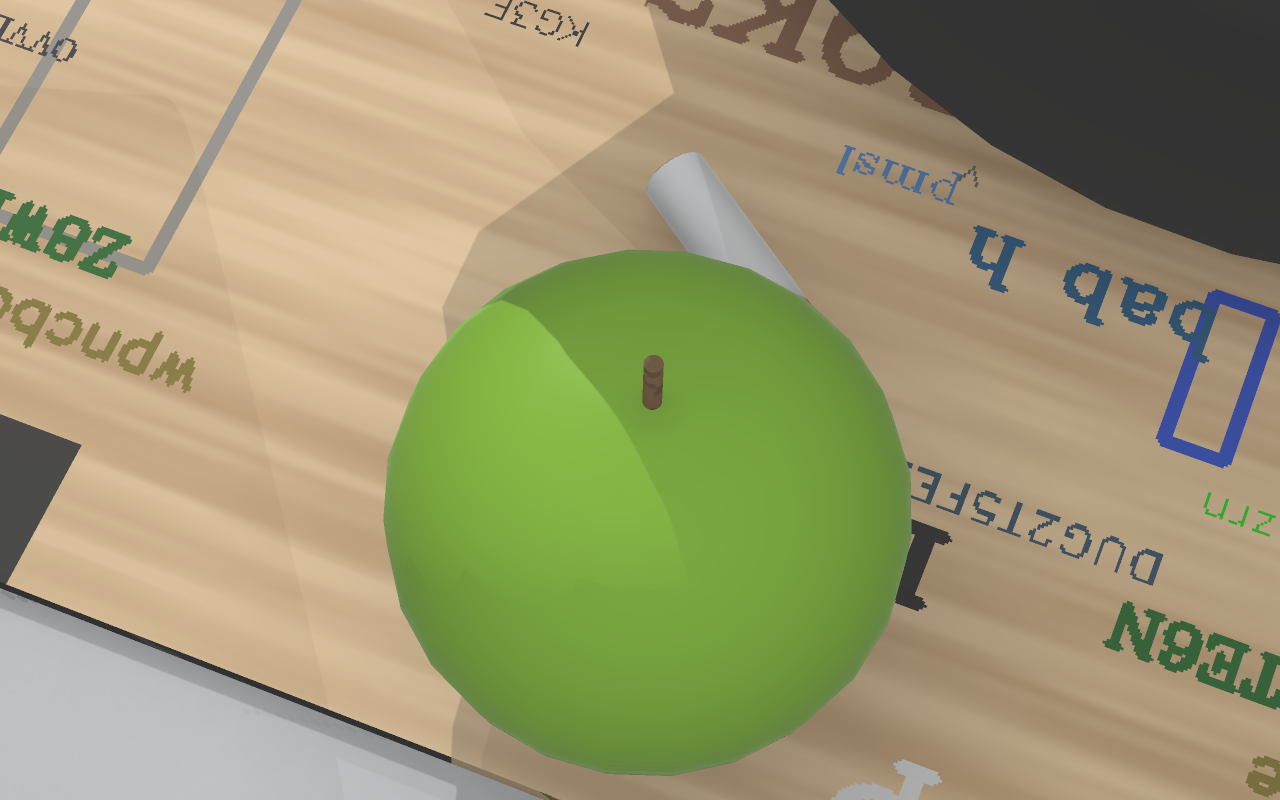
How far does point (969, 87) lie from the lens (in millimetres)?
464

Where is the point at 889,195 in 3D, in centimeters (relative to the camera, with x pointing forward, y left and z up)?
(47.2, -3.9, 3.2)

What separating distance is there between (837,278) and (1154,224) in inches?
1.93

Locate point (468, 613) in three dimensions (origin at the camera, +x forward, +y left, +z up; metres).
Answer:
(0.386, 0.022, -0.027)

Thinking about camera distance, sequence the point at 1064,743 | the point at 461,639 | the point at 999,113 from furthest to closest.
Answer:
the point at 999,113 → the point at 1064,743 → the point at 461,639

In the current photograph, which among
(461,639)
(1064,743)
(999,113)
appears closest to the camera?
(461,639)

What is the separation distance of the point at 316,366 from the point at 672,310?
8.7 cm

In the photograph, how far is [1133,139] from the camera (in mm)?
462

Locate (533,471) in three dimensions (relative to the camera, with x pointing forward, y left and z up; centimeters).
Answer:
(37.9, 1.3, -0.9)

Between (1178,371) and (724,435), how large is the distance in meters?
0.107

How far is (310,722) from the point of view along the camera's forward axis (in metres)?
0.433

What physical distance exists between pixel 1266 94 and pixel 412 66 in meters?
0.135

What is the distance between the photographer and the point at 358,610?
438 mm

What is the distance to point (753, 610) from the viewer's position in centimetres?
37.9

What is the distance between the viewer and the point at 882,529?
0.392 m

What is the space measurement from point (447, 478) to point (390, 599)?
0.188ft

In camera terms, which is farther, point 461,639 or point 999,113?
point 999,113

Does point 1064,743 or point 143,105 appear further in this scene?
point 143,105

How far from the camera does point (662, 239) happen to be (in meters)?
0.467

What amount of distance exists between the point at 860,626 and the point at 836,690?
13 millimetres

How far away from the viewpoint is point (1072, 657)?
1.432 feet

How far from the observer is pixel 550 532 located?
377mm
